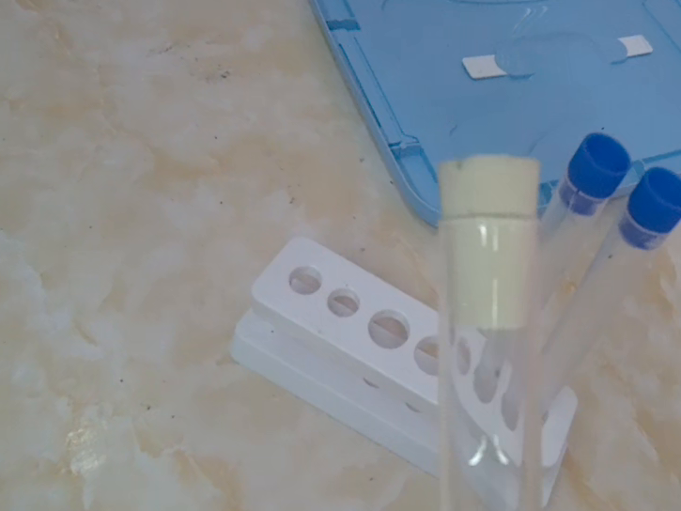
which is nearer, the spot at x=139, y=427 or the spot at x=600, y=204 the spot at x=600, y=204
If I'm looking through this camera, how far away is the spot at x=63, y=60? 0.404 metres
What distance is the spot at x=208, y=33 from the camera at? 0.427 metres
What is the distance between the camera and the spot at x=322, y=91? 0.408 metres
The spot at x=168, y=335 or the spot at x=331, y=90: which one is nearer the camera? the spot at x=168, y=335
